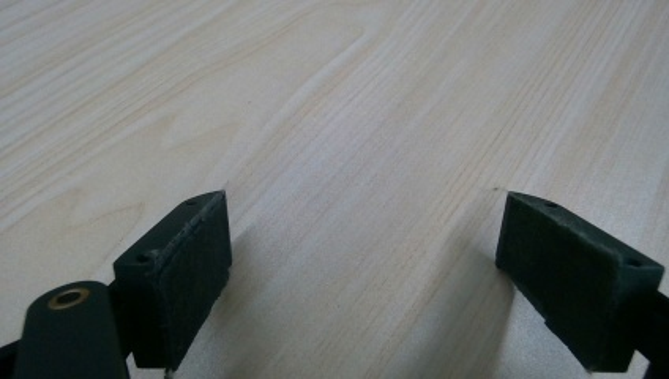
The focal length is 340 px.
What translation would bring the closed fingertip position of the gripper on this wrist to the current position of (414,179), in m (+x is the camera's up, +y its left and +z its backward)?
(0.011, -0.017, -0.002)

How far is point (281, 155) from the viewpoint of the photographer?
12.0 centimetres

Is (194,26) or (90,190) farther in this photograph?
(194,26)

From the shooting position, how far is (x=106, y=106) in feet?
0.426

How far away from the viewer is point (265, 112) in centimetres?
12.9

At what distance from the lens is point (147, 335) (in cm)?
6.0

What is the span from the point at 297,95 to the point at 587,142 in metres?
0.108

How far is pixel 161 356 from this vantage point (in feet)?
0.201

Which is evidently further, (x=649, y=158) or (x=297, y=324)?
(x=649, y=158)

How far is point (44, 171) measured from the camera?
11.6cm

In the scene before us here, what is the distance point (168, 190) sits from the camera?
113mm

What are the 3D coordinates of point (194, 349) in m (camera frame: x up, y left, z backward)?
(-0.043, 0.037, -0.091)

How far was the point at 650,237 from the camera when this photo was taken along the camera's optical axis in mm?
106

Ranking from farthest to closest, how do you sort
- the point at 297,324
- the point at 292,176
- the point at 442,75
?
the point at 442,75 > the point at 292,176 > the point at 297,324

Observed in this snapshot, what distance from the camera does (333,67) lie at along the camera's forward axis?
140 millimetres

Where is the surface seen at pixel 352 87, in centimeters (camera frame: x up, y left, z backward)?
(4.0, -0.7, -13.5)

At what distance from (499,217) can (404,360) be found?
0.054m

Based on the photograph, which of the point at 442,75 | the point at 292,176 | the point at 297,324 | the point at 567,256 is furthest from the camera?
the point at 442,75

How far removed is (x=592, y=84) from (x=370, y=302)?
126 millimetres

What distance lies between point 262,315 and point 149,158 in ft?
0.223

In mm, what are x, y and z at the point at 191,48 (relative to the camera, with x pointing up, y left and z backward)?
(60, 61, -145)

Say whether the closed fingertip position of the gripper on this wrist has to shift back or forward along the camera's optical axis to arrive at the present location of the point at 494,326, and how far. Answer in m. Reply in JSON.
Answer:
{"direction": "back", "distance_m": 0.019}

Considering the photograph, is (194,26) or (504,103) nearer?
(504,103)

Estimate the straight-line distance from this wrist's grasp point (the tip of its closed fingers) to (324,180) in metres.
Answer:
0.017

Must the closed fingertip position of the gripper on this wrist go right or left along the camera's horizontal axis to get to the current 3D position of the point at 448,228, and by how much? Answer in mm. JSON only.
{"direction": "right", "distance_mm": 26}

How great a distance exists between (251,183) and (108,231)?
0.046 meters

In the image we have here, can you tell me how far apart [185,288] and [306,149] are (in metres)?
0.067
